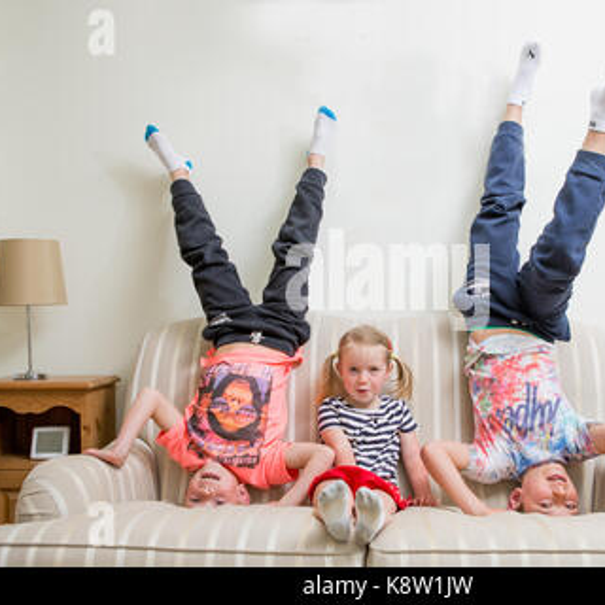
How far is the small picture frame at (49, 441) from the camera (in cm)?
213.7
